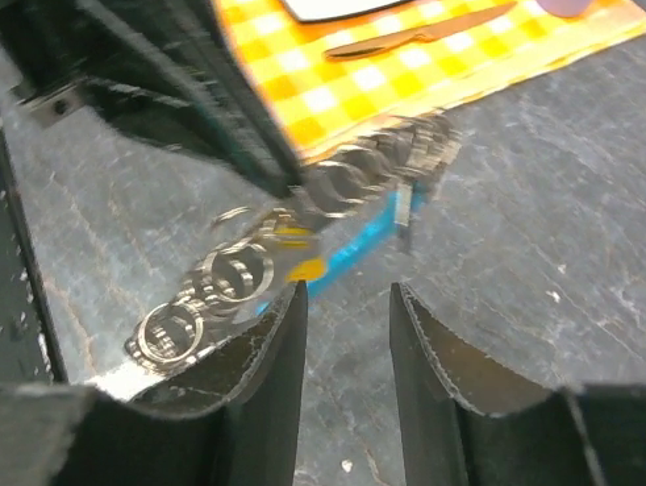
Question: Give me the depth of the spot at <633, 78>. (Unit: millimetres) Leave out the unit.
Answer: 483

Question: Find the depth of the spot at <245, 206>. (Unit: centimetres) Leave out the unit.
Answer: 42.1

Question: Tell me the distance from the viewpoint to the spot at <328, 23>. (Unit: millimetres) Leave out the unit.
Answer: 491

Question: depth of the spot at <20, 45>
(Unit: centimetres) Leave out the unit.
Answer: 17.0

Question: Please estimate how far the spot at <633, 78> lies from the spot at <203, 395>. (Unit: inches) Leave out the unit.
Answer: 21.8

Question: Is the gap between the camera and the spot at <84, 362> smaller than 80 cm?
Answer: yes

